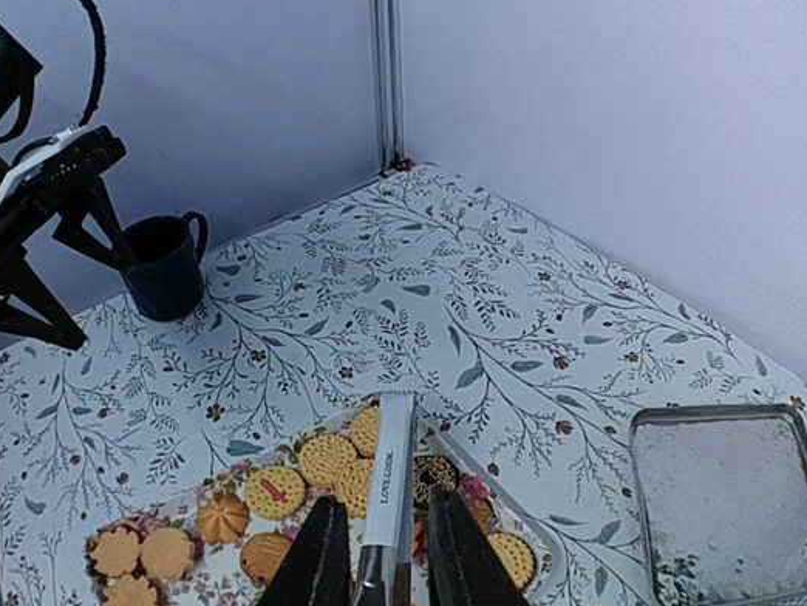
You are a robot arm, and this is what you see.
Input: With the floral tray at (215,586) as the goal, is the required motion of the metal tray at (741,524) to the left or to the right in the image?
Output: left
Input: In the camera frame, which vertical direction should the end effector take to reach the metal tray at (741,524): down or up?
Output: down
